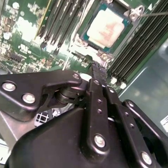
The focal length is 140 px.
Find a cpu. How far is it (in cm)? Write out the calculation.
Position in the image: (107, 29)
Edges: (95, 44), (115, 14)
Apparent size = √((115 - 95)² + (44 - 14)²) = 36 px
Physical size ≈ 4.9 cm
Depth = focal length × physical size / apparent size = 140 × 4.9 / 36 = 19.1 cm
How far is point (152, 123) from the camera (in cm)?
10.5
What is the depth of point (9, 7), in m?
0.19
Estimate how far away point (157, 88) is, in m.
0.19
